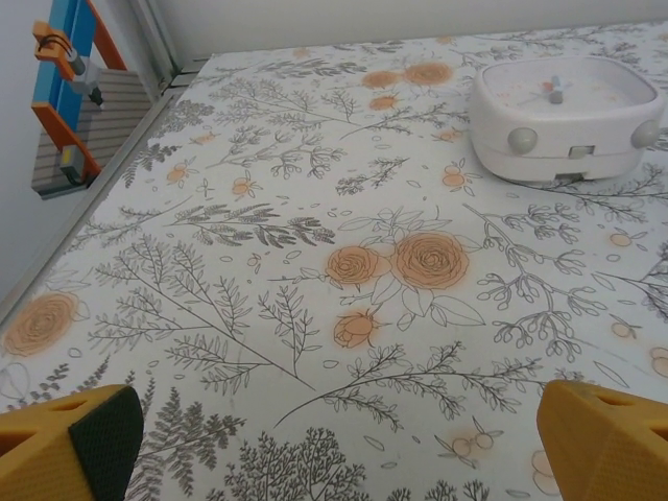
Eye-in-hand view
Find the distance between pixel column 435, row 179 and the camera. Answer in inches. approx. 10.2 in
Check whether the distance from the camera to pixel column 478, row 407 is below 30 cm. yep
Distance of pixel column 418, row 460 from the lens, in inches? approx. 6.2 in
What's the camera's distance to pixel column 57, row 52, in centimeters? approx. 35.8 cm
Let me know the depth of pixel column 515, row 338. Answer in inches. approx. 7.2 in
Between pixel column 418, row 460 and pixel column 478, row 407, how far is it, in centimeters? approx. 3.3 cm
